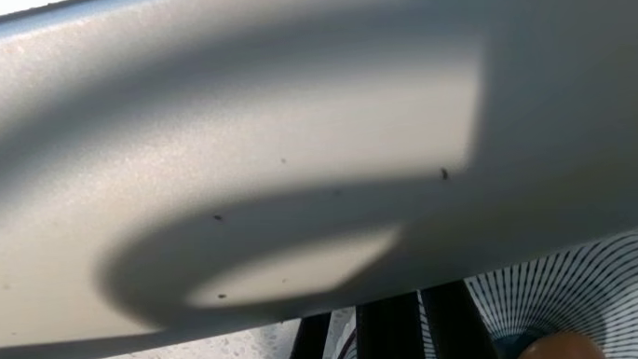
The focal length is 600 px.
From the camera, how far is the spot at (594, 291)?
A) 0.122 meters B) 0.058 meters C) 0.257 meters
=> C) 0.257 meters
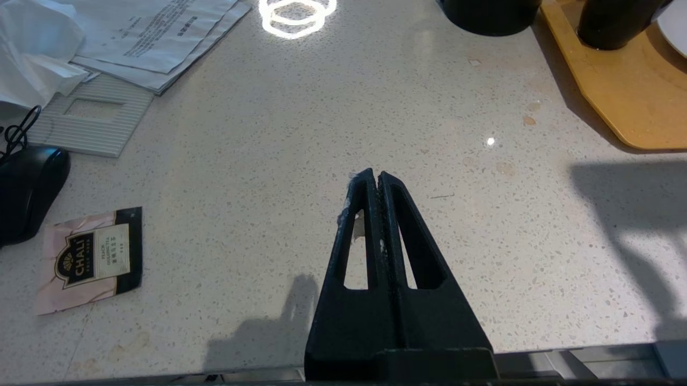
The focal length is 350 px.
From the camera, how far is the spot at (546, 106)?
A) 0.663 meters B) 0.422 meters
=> B) 0.422 meters
